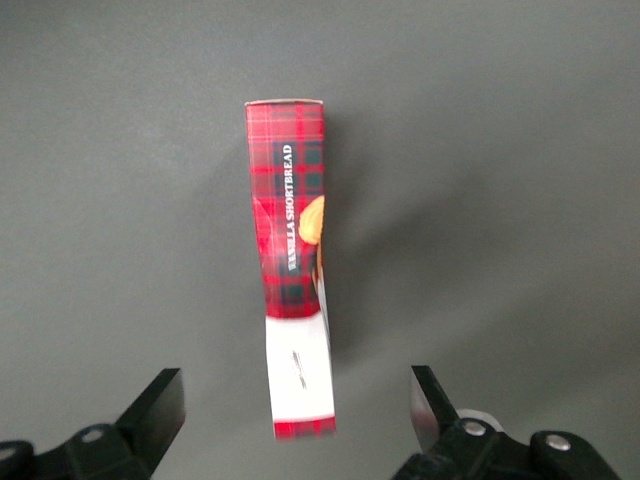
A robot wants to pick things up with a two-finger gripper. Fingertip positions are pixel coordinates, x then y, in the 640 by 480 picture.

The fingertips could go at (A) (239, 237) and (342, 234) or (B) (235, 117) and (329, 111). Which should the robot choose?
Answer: A

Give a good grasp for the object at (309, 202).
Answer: [[249, 277], [335, 272]]

